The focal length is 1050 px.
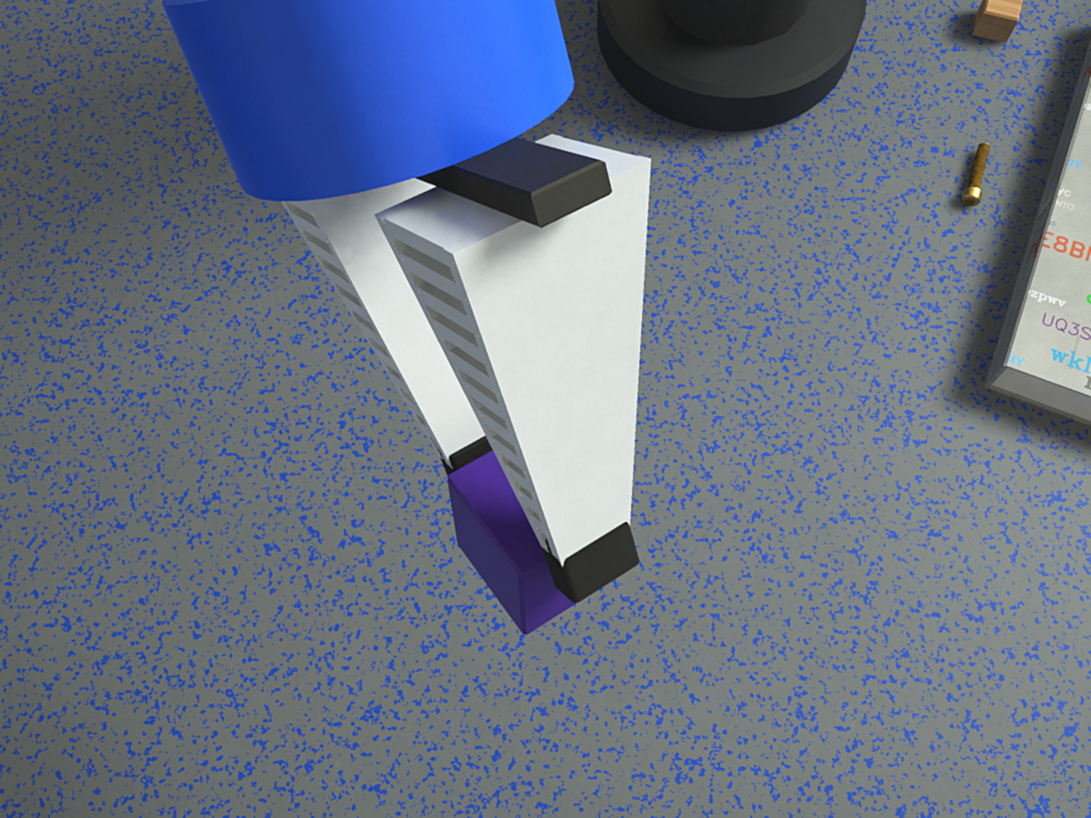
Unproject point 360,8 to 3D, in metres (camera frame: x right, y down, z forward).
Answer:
(-0.030, -0.064, 0.168)

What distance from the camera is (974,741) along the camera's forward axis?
1.438ft

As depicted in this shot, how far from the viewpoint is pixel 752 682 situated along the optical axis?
0.449 m

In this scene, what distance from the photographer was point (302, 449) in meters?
0.492

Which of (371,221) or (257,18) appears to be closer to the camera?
(257,18)

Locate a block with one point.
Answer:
(996, 19)

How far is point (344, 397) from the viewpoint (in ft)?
1.647

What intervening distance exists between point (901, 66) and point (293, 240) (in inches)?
13.28

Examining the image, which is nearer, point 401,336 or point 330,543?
point 401,336

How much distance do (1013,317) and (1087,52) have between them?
18.1cm

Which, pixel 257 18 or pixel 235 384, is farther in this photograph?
pixel 235 384

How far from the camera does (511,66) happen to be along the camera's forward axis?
18.4 centimetres

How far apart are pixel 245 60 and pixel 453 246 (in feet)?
0.159

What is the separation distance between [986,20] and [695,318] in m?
0.236

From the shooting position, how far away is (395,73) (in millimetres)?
174

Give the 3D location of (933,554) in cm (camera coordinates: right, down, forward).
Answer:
(17.2, 6.5, 46.8)

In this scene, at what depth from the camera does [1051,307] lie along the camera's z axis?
485mm

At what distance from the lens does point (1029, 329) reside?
481 mm
